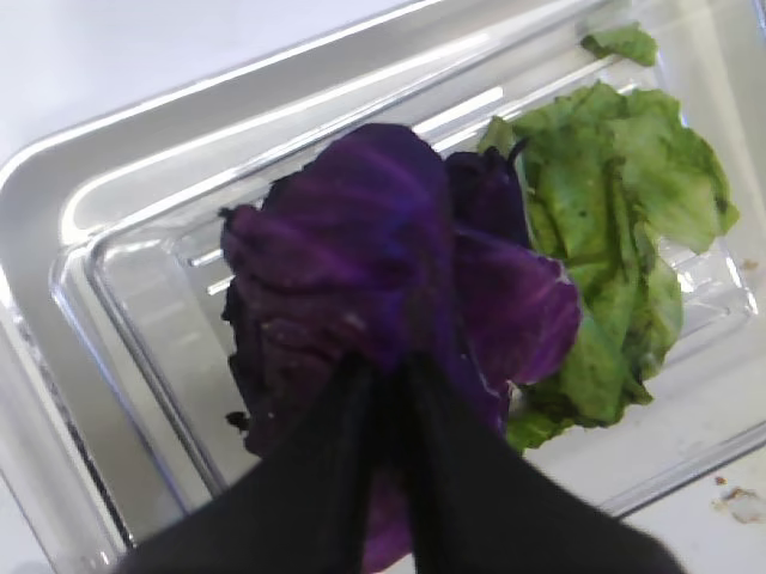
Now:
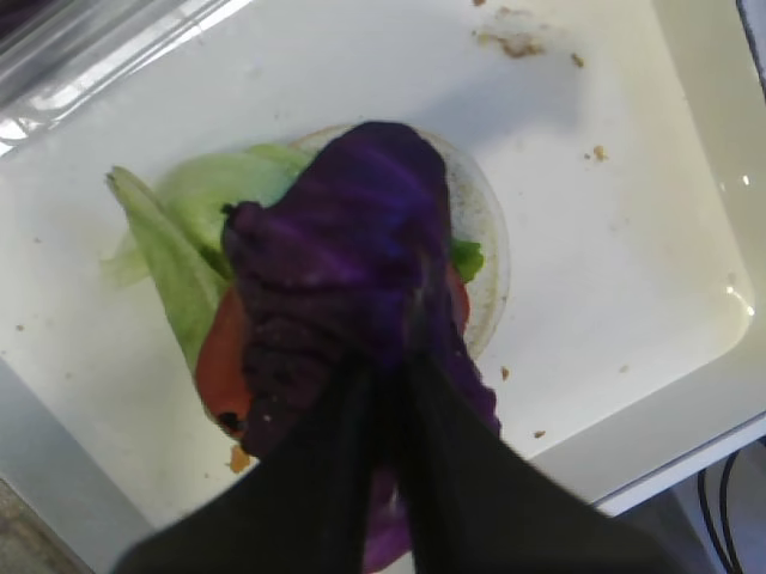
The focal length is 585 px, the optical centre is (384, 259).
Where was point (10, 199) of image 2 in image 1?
out of view
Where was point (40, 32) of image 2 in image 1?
hidden
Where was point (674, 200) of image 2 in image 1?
out of view
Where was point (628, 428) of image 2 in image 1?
out of view
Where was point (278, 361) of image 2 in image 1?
moved
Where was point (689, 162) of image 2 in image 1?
out of view
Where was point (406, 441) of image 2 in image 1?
on the gripper
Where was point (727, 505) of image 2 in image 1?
out of view
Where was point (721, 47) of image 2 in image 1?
out of view
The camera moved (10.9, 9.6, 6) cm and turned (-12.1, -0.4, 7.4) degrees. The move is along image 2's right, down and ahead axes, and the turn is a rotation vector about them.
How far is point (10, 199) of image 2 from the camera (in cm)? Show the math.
Match in image 1: out of view, so can't triangulate
Depth by eye: about 17.5 cm
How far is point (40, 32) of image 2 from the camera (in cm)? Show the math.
Match in image 1: hidden, so can't triangulate
Depth by eye: about 15.7 cm
